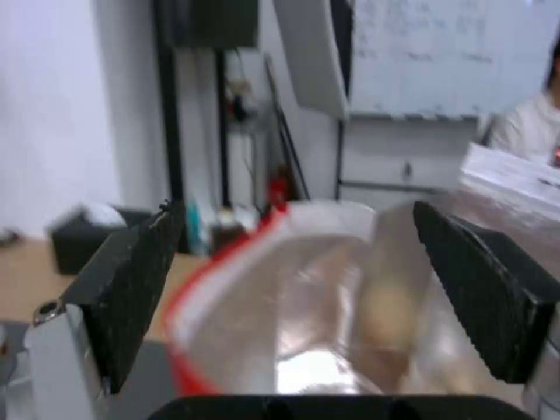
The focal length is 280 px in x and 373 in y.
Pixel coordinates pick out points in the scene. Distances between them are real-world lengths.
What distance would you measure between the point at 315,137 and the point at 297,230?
275.0cm

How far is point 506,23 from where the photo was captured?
2440 millimetres

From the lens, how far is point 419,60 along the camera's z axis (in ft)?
8.425

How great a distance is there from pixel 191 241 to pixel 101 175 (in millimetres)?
341

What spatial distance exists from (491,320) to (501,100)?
3303 millimetres

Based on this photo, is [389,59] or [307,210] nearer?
[307,210]

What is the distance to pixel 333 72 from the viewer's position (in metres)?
1.523

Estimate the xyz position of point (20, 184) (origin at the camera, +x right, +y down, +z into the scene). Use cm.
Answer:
(-72.6, -4.8, 78.0)

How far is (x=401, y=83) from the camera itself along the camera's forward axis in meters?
2.622

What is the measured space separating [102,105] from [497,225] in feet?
2.643

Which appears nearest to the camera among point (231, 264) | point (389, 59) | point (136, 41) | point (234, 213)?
point (231, 264)

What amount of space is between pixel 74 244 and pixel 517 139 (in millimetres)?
2086

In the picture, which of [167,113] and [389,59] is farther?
[389,59]

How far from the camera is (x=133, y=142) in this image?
80.9cm

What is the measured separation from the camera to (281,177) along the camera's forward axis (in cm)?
301.7

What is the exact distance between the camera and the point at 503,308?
0.079 metres

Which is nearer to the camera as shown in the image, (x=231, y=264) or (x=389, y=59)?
(x=231, y=264)

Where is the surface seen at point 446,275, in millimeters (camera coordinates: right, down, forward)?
(62, 19, 106)

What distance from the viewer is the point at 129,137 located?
0.787m

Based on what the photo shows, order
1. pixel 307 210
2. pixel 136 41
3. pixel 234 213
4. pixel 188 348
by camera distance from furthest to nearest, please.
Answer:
pixel 234 213
pixel 136 41
pixel 307 210
pixel 188 348

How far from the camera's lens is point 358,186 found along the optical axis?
9.984 feet

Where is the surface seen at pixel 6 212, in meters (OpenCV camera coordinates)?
(-0.797, 0.013, 0.812)

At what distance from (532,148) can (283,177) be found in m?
1.997
